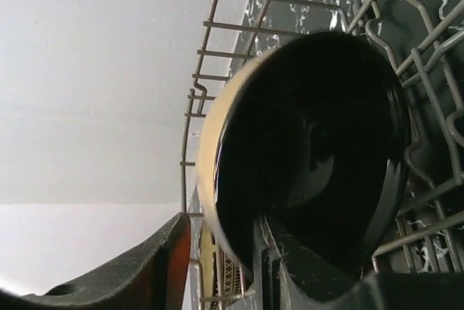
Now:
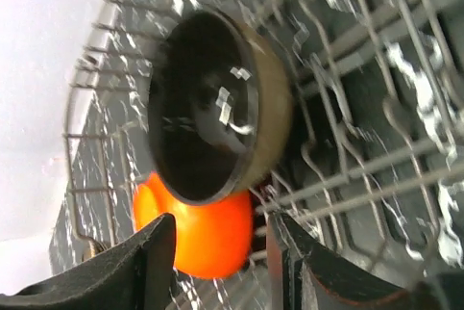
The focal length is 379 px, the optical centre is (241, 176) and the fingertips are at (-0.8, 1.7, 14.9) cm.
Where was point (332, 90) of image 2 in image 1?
[444, 75]
